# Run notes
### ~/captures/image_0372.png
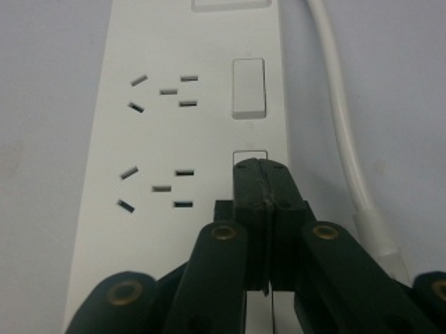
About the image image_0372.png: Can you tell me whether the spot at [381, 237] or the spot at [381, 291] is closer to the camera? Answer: the spot at [381, 291]
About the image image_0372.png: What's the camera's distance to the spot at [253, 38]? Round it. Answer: 14 cm
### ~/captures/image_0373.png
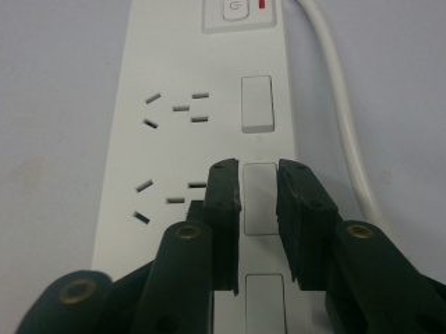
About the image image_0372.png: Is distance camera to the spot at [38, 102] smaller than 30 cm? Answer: yes
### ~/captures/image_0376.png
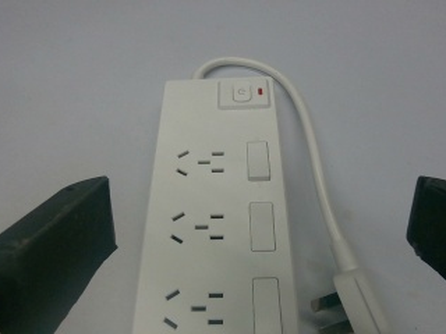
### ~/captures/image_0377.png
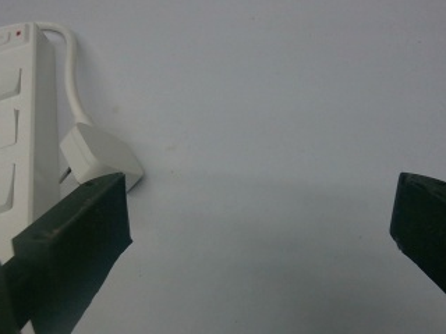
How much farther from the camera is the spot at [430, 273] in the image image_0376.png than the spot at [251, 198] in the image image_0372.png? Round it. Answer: 10 cm
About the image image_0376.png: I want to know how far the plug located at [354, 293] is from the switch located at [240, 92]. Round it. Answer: 15 cm
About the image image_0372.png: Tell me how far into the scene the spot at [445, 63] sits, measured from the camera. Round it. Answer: 15 cm
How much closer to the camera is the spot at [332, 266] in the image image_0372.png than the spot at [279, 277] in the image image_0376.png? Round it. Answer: 10 cm
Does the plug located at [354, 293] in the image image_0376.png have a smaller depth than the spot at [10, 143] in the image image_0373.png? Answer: yes
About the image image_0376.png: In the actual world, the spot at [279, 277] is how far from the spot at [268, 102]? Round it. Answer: 12 cm
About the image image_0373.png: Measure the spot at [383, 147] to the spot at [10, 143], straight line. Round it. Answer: 21 cm
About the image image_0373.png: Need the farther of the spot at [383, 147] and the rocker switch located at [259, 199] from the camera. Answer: the spot at [383, 147]
